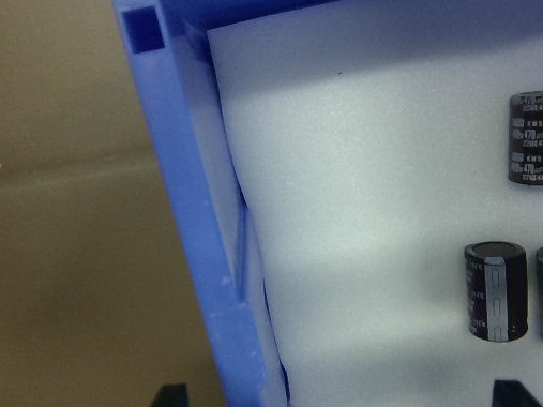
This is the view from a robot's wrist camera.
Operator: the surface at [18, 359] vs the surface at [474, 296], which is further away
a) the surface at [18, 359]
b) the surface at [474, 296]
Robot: a) the surface at [18, 359]
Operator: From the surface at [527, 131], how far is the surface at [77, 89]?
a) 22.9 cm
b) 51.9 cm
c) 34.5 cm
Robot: a) 22.9 cm
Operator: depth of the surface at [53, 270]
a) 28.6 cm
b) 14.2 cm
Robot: a) 28.6 cm
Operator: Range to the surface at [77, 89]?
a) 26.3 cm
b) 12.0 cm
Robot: a) 26.3 cm
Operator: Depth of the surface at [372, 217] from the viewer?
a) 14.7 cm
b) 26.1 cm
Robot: b) 26.1 cm
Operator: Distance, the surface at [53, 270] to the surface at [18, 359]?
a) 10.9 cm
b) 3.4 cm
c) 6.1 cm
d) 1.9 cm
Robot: c) 6.1 cm
